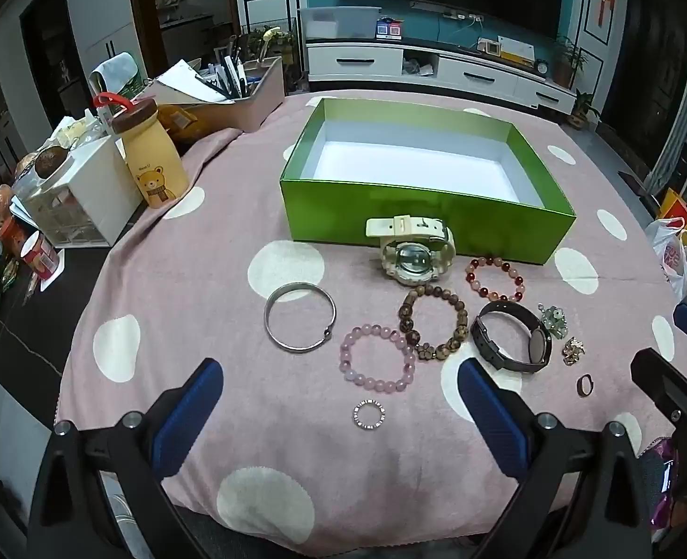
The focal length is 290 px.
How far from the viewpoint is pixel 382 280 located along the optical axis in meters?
0.253

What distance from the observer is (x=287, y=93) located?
1.621 meters

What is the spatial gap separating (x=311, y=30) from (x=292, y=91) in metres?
0.482

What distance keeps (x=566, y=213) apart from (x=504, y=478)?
0.791 feet

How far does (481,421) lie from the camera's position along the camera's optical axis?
0.084 meters

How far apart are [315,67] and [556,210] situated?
1816 millimetres

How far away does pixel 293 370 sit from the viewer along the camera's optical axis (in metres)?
0.207

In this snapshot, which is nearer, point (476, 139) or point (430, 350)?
point (430, 350)

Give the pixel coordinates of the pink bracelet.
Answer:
(376, 360)

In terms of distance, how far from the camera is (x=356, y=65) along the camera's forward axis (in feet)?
4.744

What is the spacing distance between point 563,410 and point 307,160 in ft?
1.171

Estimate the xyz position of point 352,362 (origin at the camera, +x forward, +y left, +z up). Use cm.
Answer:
(21.1, -0.7, -6.2)

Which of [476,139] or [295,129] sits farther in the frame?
[295,129]

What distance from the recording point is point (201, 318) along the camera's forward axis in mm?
231

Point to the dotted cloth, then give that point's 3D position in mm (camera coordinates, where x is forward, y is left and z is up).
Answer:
[227,309], at (237, 101, -26)

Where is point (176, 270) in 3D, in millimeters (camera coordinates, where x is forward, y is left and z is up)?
(261, 172, 9)

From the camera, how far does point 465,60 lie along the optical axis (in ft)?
4.401

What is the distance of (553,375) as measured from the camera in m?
0.193

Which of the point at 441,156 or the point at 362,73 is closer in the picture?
the point at 441,156
